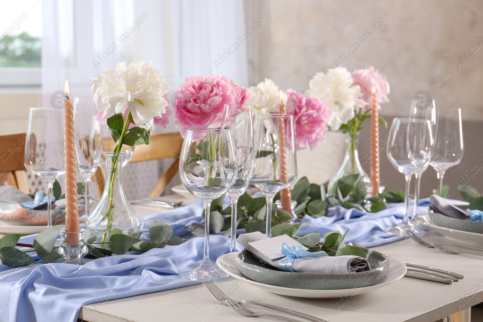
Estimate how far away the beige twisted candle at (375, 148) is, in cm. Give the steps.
Opposite edges: (374, 88), (374, 197)
Physical size ≈ 30.7 cm
Size in the image = 197 - 88 = 109 px
Focal length ≈ 480 px
Distance from the camera = focal length * physical size / size in the image = 480 * 30.7 / 109 = 135.2 cm
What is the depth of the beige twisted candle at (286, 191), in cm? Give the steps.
Opposite edges: (280, 90), (286, 210)
Physical size ≈ 21.2 cm
Size in the image = sqrt((286 - 280)^2 + (210 - 90)^2) = 120 px
Distance from the camera = focal length * physical size / size in the image = 480 * 21.2 / 120 = 84.8 cm
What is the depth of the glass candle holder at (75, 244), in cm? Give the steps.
Opposite edges: (80, 229), (80, 264)
Physical size ≈ 6.0 cm
Size in the image = 264 - 229 = 35 px
Distance from the camera = focal length * physical size / size in the image = 480 * 6.0 / 35 = 82.3 cm
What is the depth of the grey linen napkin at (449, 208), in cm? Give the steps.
Opposite edges: (430, 195), (468, 218)
Physical size ≈ 10.0 cm
Size in the image = sqrt((468 - 430)^2 + (218 - 195)^2) = 44 px
Distance from the camera = focal length * physical size / size in the image = 480 * 10.0 / 44 = 109.1 cm
